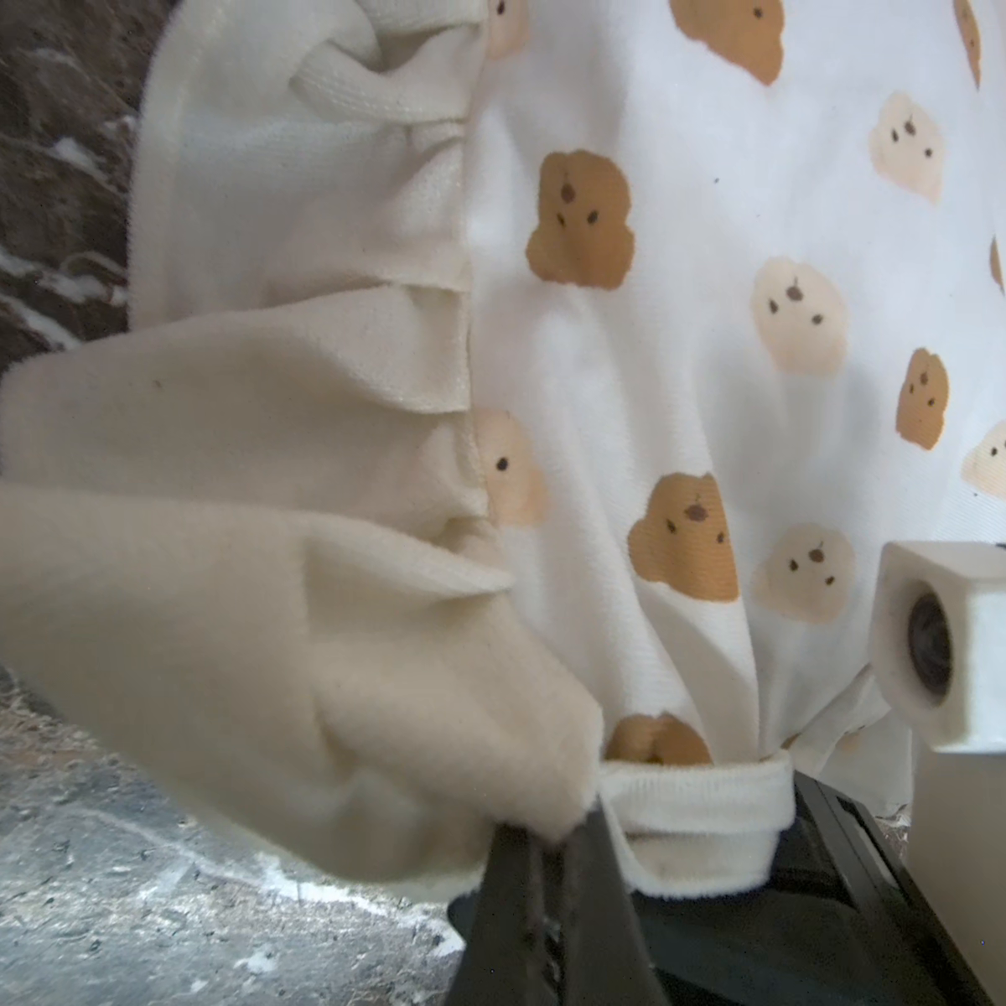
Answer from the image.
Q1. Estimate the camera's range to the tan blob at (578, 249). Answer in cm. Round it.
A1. 13 cm

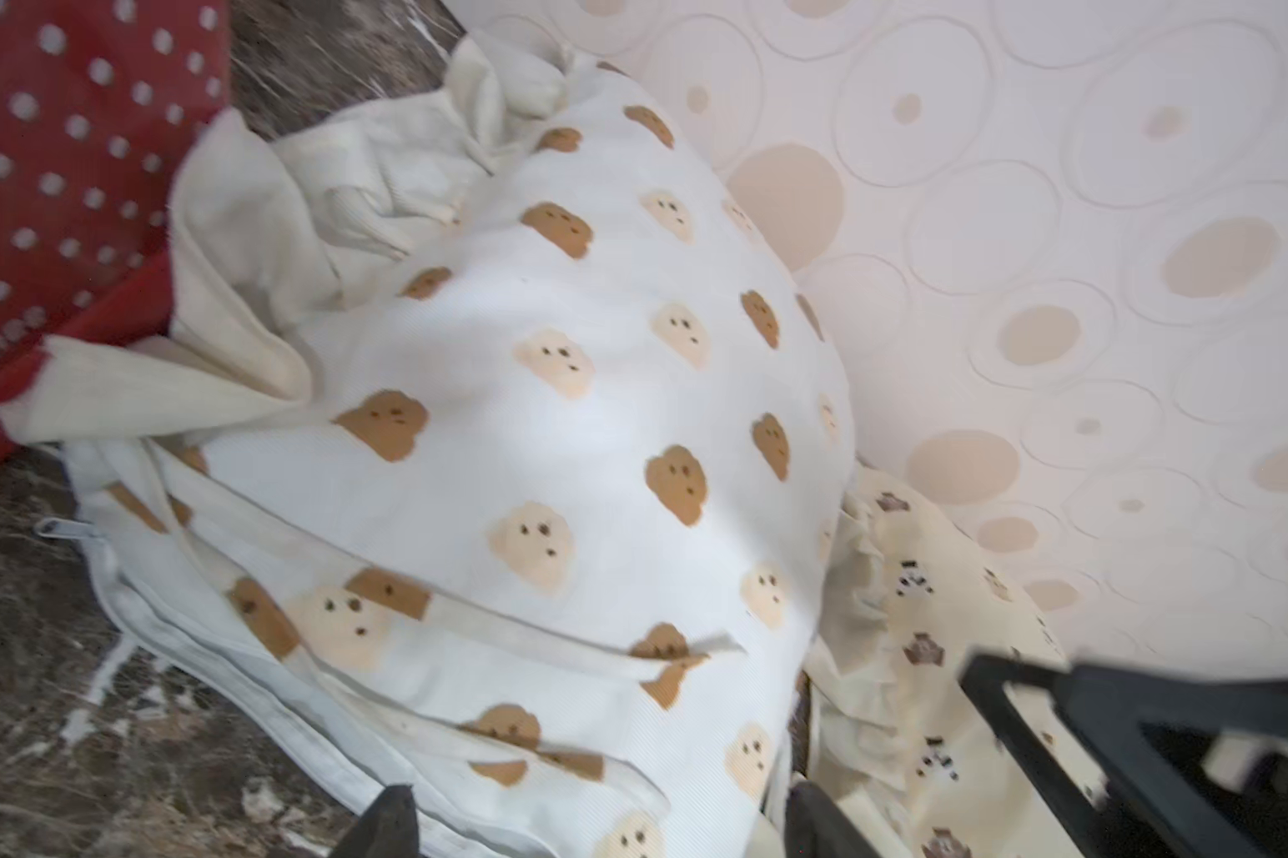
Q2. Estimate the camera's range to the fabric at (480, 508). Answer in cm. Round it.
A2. 24 cm

